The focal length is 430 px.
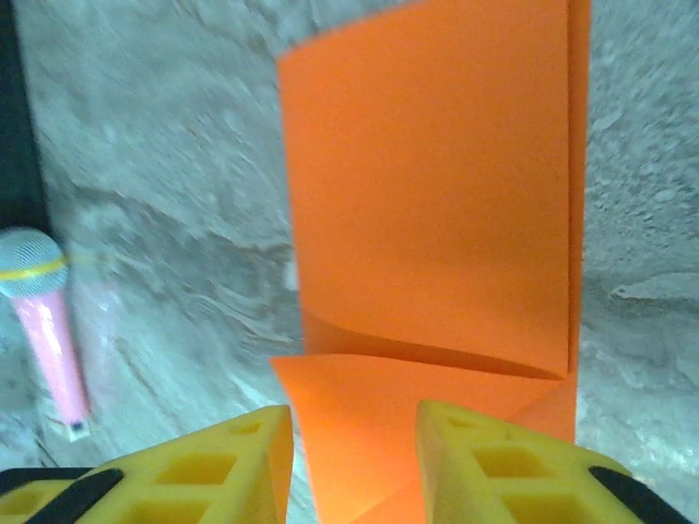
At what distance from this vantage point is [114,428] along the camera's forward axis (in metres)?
0.363

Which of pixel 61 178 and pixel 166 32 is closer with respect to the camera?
pixel 166 32

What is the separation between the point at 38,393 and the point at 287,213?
0.558 metres

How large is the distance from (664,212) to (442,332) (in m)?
0.066

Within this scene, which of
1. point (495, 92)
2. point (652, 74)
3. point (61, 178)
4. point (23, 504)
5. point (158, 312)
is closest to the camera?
point (652, 74)

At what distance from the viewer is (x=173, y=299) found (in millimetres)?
247

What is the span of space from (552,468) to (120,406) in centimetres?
36.3

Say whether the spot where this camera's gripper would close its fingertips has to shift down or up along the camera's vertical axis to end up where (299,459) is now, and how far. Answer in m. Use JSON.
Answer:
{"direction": "down", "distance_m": 0.055}

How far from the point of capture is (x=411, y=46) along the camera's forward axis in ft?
0.403

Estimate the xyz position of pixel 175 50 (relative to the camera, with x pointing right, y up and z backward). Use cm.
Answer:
(-8.3, 10.0, -20.0)

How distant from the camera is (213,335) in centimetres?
22.5

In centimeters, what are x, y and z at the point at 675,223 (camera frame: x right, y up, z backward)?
(7.0, 0.8, -9.1)

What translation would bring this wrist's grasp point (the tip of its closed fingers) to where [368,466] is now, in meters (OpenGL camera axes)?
(0.006, -0.043, -0.070)

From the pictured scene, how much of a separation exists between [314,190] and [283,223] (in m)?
0.023

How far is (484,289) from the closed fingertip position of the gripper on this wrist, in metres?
0.055

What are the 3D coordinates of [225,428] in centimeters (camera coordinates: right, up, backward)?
(-2.3, -3.1, -7.8)

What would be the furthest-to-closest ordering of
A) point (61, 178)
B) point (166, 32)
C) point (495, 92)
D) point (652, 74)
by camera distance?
point (61, 178), point (166, 32), point (495, 92), point (652, 74)

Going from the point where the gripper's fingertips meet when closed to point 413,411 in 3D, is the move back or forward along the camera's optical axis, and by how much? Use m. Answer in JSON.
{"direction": "forward", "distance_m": 0.051}

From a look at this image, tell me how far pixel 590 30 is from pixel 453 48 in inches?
1.31

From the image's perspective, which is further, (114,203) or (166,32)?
(114,203)

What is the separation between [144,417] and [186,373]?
3.65 inches

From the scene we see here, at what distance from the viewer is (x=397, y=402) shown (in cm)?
14.8

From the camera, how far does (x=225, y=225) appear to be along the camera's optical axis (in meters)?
0.200

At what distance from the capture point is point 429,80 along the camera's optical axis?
4.76 inches

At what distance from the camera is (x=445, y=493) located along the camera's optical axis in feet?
0.227

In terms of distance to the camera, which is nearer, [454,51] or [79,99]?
[454,51]

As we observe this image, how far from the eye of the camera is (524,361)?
118mm
